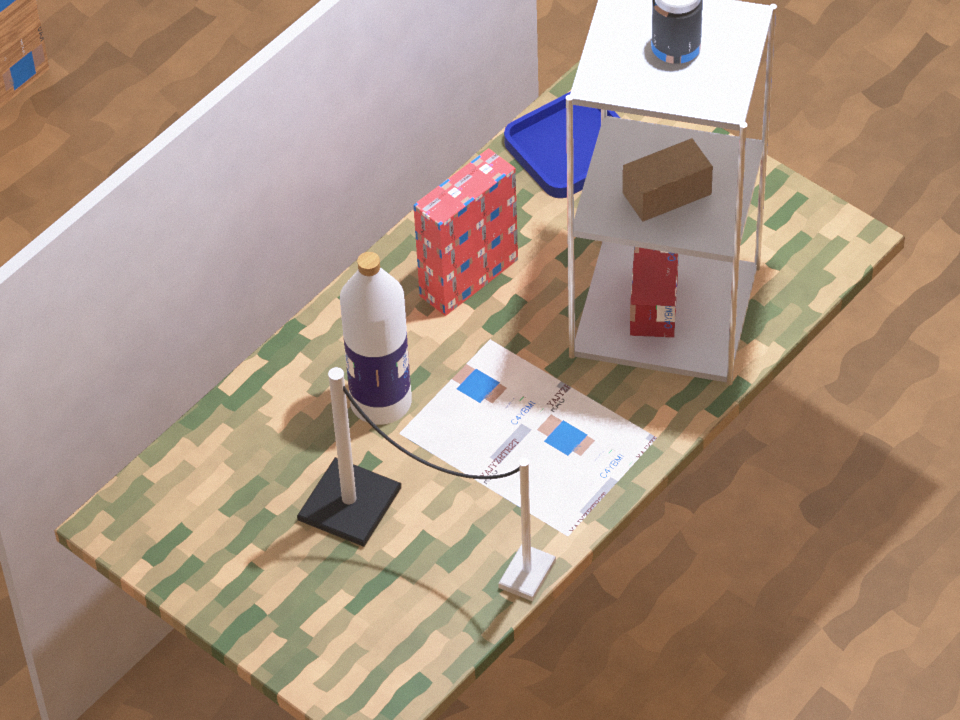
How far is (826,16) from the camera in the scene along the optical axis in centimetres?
591.0

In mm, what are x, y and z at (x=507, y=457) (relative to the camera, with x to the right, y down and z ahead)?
(39, 137, 4475)

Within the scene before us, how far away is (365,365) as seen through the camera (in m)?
4.413

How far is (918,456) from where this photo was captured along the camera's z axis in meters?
5.285

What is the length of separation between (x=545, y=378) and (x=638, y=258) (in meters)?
0.220

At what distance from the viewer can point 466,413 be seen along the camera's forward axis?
178.14 inches

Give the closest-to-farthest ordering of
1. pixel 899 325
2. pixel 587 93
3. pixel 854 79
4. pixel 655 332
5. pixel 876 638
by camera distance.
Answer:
pixel 587 93 < pixel 655 332 < pixel 876 638 < pixel 899 325 < pixel 854 79

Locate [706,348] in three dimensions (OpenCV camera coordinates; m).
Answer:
(0.324, -0.016, 4.568)

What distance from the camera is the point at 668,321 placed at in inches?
179.25

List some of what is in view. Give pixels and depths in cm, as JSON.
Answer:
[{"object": "bottle", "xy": [376, 342], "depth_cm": 437.0}]

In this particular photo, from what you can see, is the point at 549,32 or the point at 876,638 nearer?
the point at 876,638

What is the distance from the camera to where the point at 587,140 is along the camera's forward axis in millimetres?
4833

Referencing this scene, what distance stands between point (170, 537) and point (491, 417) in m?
0.486

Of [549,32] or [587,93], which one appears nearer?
[587,93]

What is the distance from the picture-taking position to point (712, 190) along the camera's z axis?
4400 millimetres

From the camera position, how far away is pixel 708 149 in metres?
4.446

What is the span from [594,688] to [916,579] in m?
0.558

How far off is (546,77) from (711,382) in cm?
141.6
